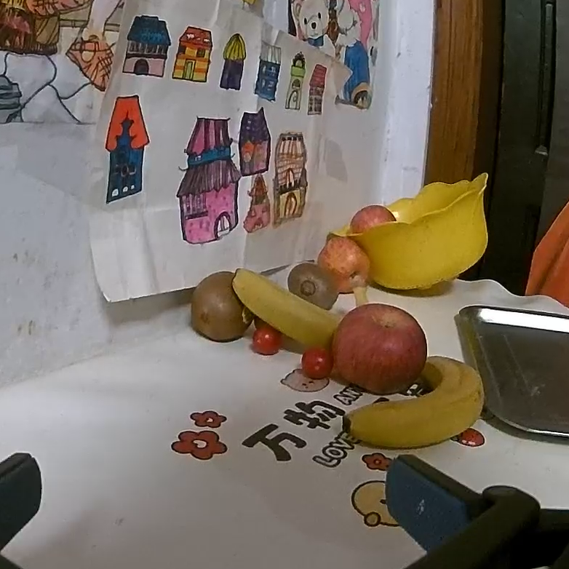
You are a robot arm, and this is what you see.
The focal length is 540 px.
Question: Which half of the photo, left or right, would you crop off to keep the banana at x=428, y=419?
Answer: left

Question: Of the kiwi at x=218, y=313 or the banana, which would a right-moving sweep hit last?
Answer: the banana

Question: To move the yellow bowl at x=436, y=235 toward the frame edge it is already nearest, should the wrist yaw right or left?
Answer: left

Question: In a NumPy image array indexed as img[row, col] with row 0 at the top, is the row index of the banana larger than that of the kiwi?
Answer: yes

